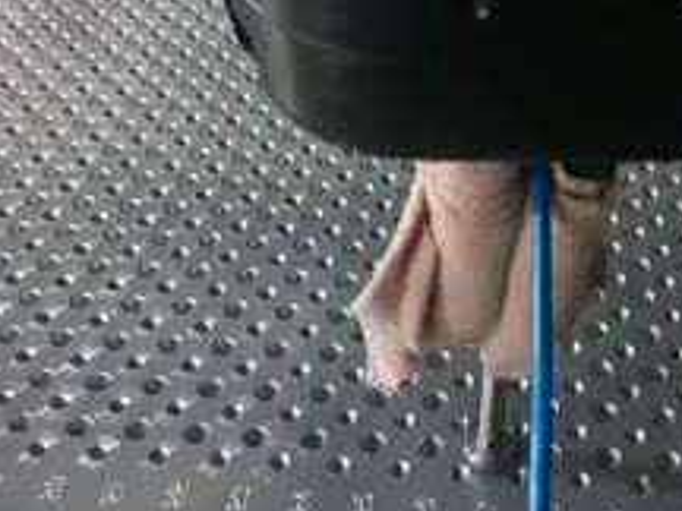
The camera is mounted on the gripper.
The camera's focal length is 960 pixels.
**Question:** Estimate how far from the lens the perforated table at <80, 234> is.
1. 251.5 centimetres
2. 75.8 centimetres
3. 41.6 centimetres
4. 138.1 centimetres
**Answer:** 3

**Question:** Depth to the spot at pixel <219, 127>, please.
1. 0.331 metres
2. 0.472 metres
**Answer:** 2

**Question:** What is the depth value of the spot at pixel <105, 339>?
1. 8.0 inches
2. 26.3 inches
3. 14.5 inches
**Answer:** 3

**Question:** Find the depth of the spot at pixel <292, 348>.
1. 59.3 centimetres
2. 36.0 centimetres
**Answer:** 2

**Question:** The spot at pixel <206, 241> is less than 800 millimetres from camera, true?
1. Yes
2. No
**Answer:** 1

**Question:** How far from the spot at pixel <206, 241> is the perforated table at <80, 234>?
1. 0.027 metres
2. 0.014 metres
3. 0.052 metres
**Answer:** 3

